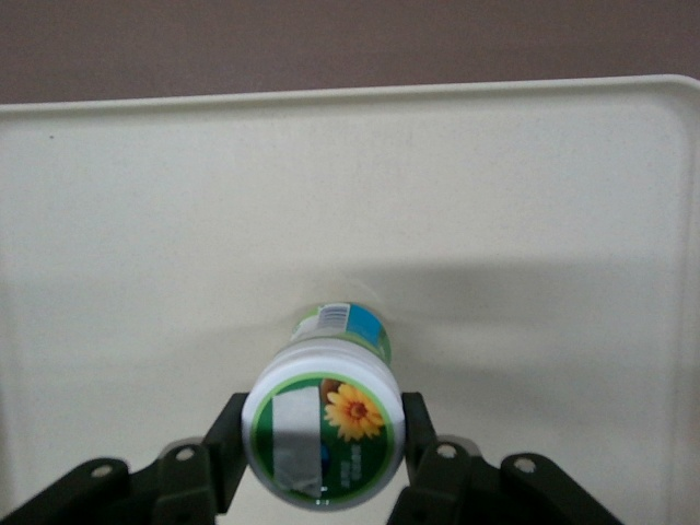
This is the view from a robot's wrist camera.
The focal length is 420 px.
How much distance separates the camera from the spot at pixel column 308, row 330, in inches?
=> 6.7 in.
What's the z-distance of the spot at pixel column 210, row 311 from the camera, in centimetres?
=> 21.7 cm.
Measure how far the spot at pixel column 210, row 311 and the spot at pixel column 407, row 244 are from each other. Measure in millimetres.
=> 107 mm.
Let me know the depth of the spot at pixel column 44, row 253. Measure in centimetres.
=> 21.6 cm.
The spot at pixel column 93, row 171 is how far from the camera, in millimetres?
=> 210 mm.
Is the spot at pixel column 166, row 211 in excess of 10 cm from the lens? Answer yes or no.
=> Yes.
